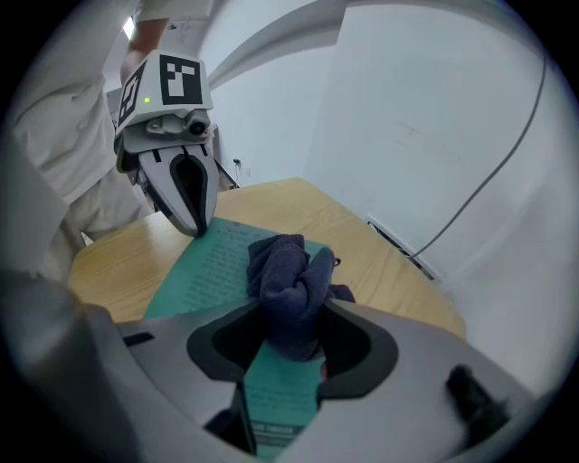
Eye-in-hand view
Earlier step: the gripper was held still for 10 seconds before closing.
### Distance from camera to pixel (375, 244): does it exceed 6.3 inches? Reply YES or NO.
YES

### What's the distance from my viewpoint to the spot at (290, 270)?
The z-distance from the camera to the spot at (290, 270) is 4.4 inches.

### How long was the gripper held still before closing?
It was held still for 10 seconds.

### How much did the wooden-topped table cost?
I can't tell the table's price from a photo.

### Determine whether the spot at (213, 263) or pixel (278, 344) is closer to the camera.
From the camera's viewpoint, the closer of the spot at (213, 263) and pixel (278, 344) is pixel (278, 344).

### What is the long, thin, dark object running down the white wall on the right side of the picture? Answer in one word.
Cable

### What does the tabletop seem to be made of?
Light wood or wood-look laminate

